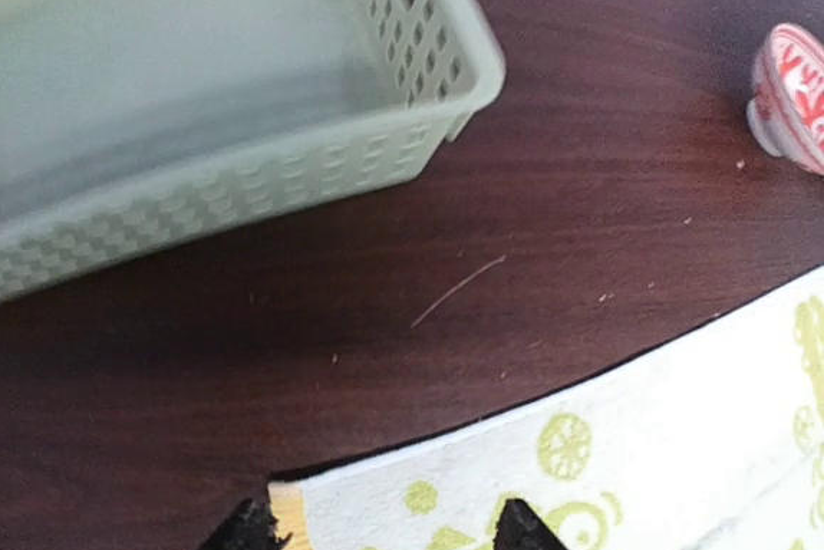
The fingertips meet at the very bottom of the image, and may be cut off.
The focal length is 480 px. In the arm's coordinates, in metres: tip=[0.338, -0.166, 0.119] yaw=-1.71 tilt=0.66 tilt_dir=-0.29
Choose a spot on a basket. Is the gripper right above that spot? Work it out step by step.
Basket: pixel (132, 85)
Where the gripper would land: (351, 456)
Offset right in the picture ≈ -0.119 m
Offset up in the picture ≈ 0.175 m
Picture right, in the arm's axes = (cos(yaw), sin(yaw)) = (cos(-1.71), sin(-1.71)) = (-0.139, -0.990)
Picture up, in the arm's axes = (-sin(yaw), cos(yaw)) = (0.990, -0.139)
Move = offset right × picture right + offset up × picture up = -0.119 × (-0.139, -0.990) + 0.175 × (0.990, -0.139) = (0.190, 0.093) m
Goal = tip + move = (0.338, -0.166) + (0.190, 0.093) = (0.528, -0.073) m
Distance to move = √(0.190² + 0.093²) = 0.212 m
Lined up (within 0.02 m)? 0.212 ≥ 0.02, so no
